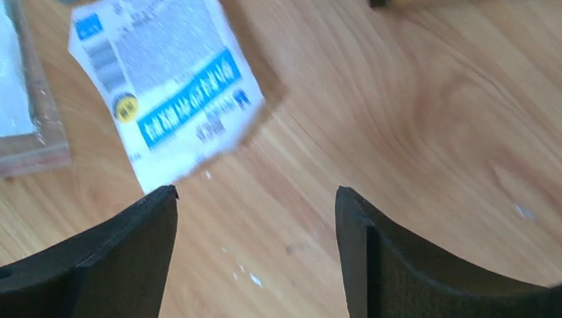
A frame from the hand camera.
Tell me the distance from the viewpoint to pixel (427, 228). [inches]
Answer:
about 9.0 in
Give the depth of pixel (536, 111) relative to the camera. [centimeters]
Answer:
about 20.2 cm
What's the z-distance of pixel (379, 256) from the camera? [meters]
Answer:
about 0.090 m
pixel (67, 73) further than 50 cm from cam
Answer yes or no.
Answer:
no
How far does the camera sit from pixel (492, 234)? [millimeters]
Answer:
about 220 mm
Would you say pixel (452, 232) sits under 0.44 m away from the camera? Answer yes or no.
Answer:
yes
